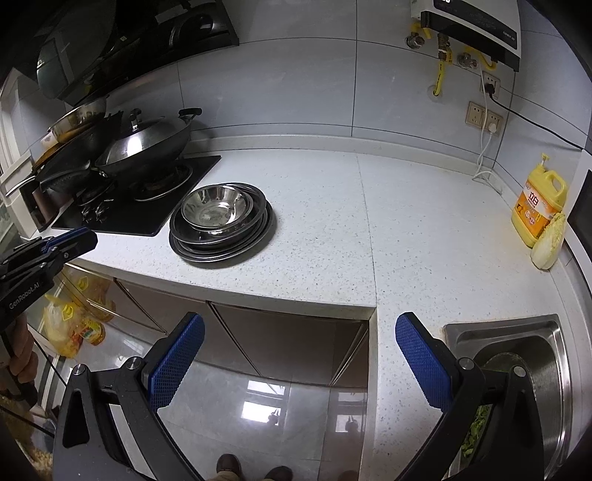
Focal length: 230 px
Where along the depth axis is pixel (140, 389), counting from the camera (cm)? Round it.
The depth is 5 centimeters.
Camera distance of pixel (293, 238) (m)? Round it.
Close to 0.40 meters.
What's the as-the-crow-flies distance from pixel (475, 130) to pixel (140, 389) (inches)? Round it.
Roughly 37 inches in a straight line.
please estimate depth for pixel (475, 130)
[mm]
The depth is 527 millimeters.
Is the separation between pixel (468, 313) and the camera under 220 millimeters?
no
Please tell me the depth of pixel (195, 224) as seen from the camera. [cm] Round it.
Pixel (195, 224) sits about 36 centimeters away.
